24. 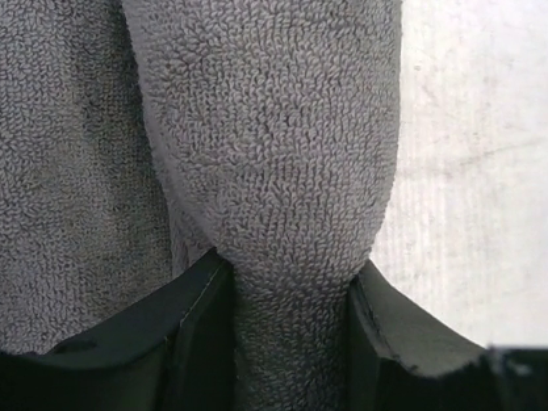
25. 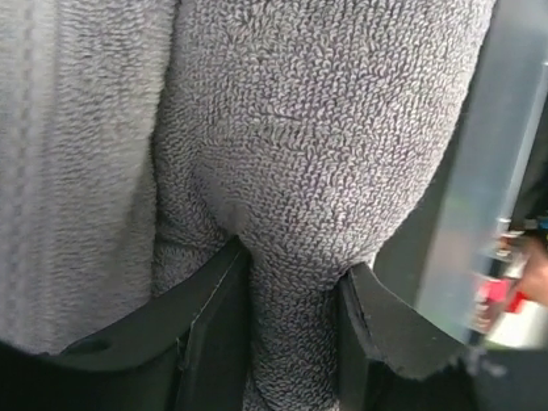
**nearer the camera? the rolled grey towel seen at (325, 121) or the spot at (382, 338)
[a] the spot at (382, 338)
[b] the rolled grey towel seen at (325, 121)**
a

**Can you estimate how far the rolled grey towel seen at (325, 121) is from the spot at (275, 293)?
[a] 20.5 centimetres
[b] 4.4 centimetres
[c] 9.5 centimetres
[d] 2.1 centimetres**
b

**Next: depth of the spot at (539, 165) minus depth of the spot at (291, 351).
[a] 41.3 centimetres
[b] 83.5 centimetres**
b

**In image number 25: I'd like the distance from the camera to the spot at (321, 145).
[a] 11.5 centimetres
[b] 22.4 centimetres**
a

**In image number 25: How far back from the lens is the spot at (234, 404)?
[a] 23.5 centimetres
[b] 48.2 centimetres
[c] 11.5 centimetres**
c

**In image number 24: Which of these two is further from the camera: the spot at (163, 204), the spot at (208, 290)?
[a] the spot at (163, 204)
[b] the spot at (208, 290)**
a

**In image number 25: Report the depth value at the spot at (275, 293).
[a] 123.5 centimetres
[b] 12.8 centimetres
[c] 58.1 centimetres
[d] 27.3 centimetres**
b

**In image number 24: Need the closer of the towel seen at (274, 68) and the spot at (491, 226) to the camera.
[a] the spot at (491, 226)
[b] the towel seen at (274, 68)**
b

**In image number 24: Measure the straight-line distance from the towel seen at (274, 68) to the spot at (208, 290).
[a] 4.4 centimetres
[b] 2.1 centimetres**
a

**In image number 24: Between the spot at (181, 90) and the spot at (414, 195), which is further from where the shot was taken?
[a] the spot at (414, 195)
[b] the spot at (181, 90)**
a

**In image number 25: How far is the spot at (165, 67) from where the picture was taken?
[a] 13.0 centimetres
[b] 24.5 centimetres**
a

